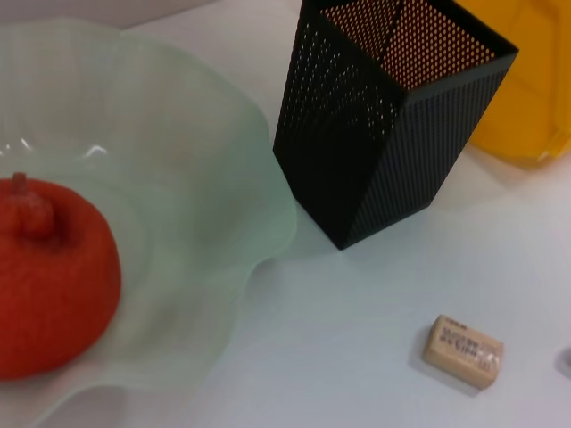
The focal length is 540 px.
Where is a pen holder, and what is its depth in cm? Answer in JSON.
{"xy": [383, 117], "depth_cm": 22.7}
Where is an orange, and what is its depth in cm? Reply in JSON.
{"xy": [49, 276], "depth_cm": 19.9}
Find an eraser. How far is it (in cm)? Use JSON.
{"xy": [465, 350], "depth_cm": 25.2}
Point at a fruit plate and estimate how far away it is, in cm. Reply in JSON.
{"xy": [223, 224], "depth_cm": 26.4}
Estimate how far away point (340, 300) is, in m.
0.27
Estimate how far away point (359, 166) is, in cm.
25.2
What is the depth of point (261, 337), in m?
0.25
